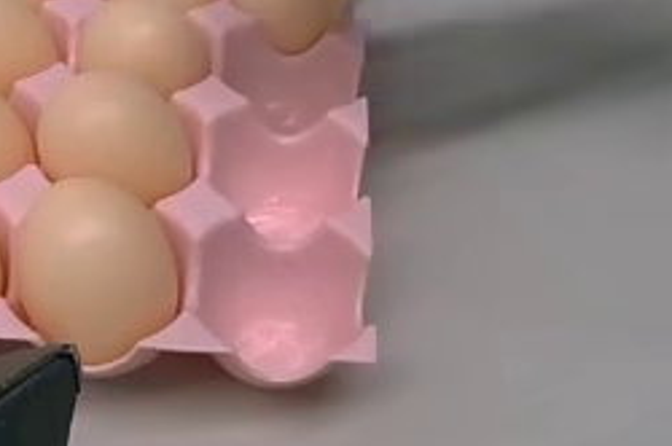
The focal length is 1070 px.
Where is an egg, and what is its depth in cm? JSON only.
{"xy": [92, 259], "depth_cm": 24.2}
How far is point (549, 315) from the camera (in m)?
0.291
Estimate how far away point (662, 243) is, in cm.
31.8
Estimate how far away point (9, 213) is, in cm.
26.1
